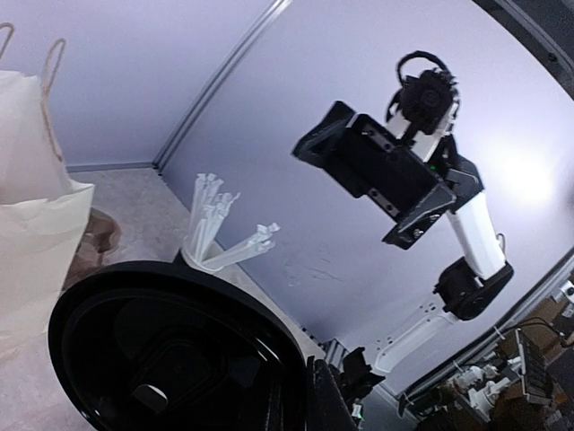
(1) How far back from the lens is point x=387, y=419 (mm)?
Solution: 688 mm
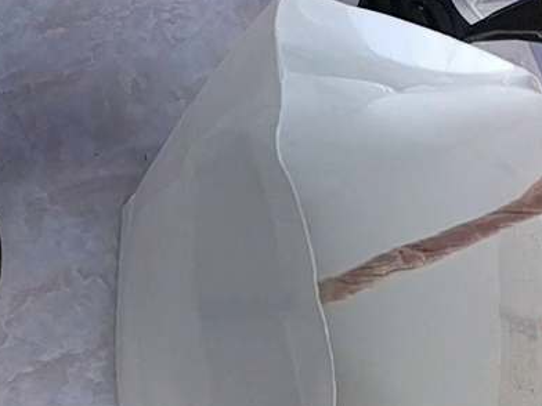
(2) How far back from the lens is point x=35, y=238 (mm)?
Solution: 310 mm
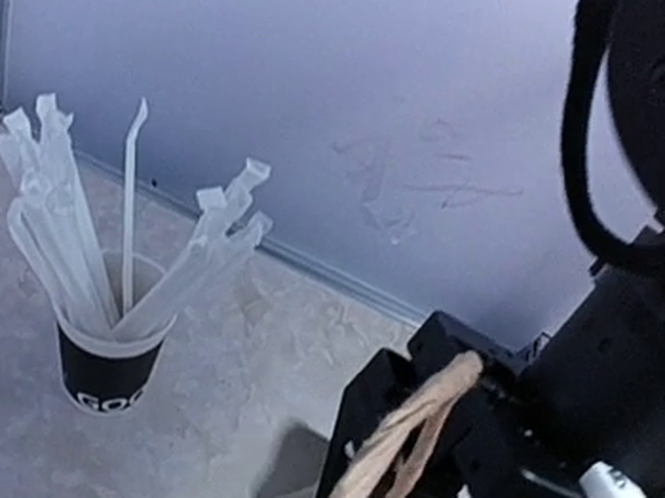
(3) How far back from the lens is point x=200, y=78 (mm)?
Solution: 681 mm
